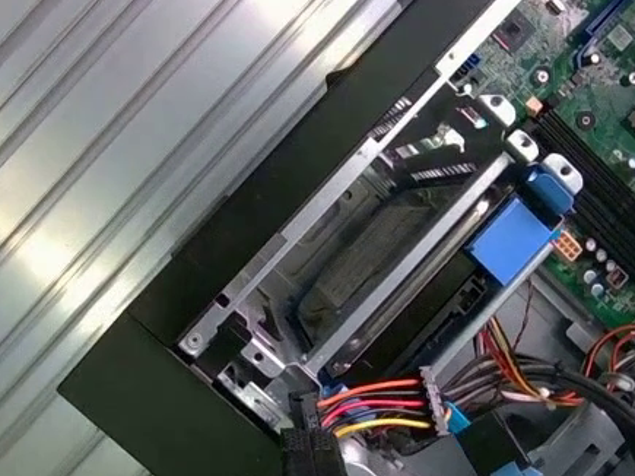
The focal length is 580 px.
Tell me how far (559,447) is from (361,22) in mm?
273

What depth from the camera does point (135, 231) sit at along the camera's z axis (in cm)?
34.9

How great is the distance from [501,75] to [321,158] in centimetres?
21.3

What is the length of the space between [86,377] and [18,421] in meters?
0.211

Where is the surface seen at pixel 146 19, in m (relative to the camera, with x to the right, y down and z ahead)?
(-0.104, -0.133, 0.342)

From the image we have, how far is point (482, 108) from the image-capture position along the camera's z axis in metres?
0.212

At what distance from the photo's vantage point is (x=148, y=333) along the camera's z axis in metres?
0.182

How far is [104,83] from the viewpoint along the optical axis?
341 millimetres

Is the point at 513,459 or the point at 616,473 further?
the point at 616,473

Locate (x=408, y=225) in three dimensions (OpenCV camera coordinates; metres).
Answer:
(0.041, -0.006, 0.273)

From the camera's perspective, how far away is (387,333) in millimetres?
215

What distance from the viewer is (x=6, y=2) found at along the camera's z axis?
33.0 centimetres

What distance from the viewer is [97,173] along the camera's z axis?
13.53 inches

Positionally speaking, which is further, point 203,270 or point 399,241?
point 399,241

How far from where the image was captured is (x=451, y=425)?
21.2 centimetres

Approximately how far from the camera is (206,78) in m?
0.349

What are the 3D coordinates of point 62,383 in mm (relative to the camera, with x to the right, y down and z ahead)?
(-83, 47, 180)

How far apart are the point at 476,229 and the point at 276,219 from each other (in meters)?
0.077

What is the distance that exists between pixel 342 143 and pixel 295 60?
0.185 metres

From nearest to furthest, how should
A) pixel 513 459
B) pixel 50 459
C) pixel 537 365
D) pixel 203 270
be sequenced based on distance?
pixel 513 459 < pixel 203 270 < pixel 537 365 < pixel 50 459

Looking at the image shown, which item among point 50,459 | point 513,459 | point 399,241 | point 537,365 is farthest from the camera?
point 50,459

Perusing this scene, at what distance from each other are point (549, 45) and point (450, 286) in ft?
0.705

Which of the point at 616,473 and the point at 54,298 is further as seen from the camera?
the point at 616,473
